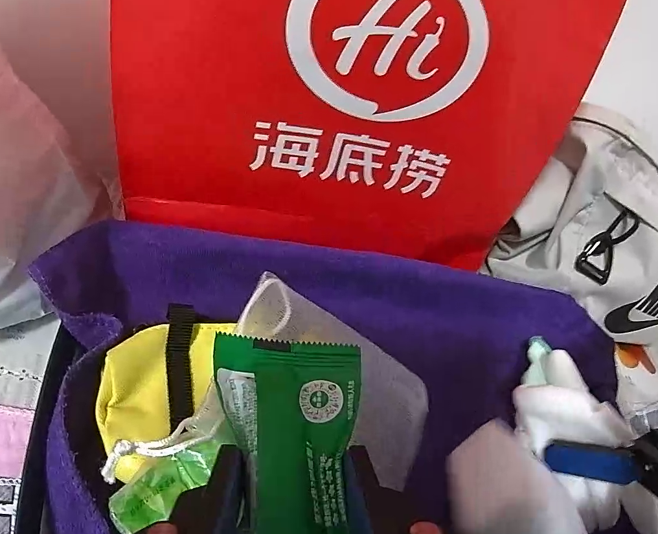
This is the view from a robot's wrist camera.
Looking from the camera, how much further away is the sponge seen at [512, 503] than the green snack packet seen at [298, 490] in millimetres? Tell me briefly. -> Approximately 37 millimetres.
The red paper bag seen at [350, 69] is how far from the camera in millimetres? Tell me briefly. -> Approximately 155 millimetres.
Which of the pale green packet seen at [149, 490] and the purple towel-lined bin seen at [460, 322] is at the front, depth-wise? Tell me briefly. -> It looks like the pale green packet is nearer.
How far from the yellow pouch seen at [143, 386] is point [41, 150] in millimetres? Tell me briefly. -> 124 millimetres or so.
If I drew a straight line from the pale green packet seen at [149, 490] to the sponge seen at [512, 503], how long would it be in millimetres? Tell me briefly. -> Best guess: 151 millimetres.
Camera-to-yellow pouch seen at [143, 386] range in millimetres? Tell me briefly. -> Estimated at 138 millimetres.
What is the range offset of point [560, 136] behind point [27, 379] in millimetres? Tell me briefly. -> That's about 36 millimetres.
